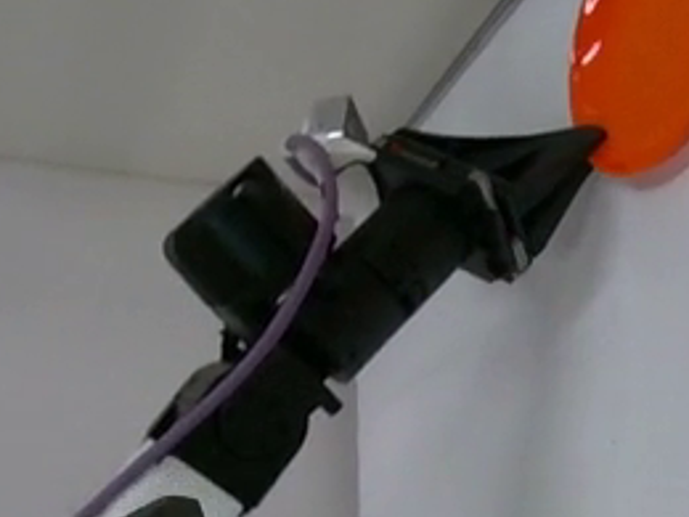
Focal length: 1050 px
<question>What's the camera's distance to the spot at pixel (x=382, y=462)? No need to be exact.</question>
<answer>Close to 0.92 m.</answer>
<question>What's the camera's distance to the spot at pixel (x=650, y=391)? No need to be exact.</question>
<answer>Close to 0.53 m.</answer>
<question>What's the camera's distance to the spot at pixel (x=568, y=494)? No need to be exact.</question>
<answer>Close to 0.60 m.</answer>
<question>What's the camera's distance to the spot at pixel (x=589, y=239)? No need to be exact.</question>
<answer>Close to 0.62 m.</answer>
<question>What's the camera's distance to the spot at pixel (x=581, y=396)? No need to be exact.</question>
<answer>Close to 0.60 m.</answer>
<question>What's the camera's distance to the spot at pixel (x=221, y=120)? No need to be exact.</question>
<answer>Close to 0.98 m.</answer>
